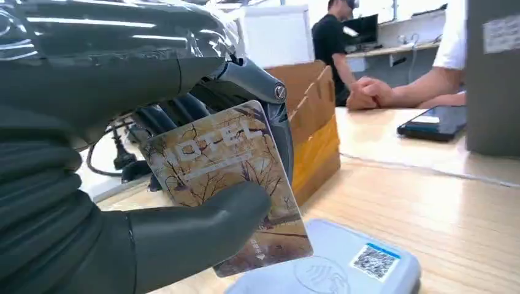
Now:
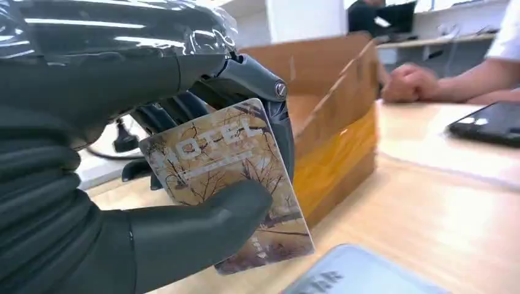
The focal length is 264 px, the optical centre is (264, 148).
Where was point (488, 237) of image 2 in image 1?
[419, 209]
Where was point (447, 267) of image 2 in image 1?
[390, 232]
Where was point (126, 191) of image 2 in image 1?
[127, 202]
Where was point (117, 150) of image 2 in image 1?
[117, 167]
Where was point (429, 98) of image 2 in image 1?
[386, 105]
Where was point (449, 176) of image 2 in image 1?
[397, 167]
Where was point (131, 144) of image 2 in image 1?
[130, 160]
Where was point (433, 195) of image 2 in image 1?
[384, 183]
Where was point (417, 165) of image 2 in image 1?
[374, 161]
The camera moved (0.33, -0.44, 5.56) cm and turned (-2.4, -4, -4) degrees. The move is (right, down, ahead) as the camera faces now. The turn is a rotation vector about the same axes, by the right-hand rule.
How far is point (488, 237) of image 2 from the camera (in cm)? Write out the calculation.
In image 1: (419, 209)
Lens distortion: small
Corrected for the turn = (419, 209) rotated by (2.4, 4, 4) degrees = (439, 212)
Parallax in x = 439 - 488 = -49 px
Pixels from centre = 439 - 264 = 175 px
Depth = (focal length * move right - pixels from centre * move ahead) / parallax = (264 * 0.33 - 175 * 5.56) / (-49) = (87.12 - 973) / (-49) = -885.88 / (-49) = 18.1 cm
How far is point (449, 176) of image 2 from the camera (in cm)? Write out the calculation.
In image 1: (397, 167)
Lens distortion: small
Corrected for the turn = (397, 167) rotated by (2.4, 4, 4) degrees = (419, 167)
Parallax in x = 419 - 449 = -30 px
Pixels from centre = 419 - 264 = 155 px
Depth = (focal length * move right - pixels from centre * move ahead) / parallax = (264 * 0.33 - 155 * 5.56) / (-30) = (87.12 - 861.8) / (-30) = -774.68 / (-30) = 25.8 cm
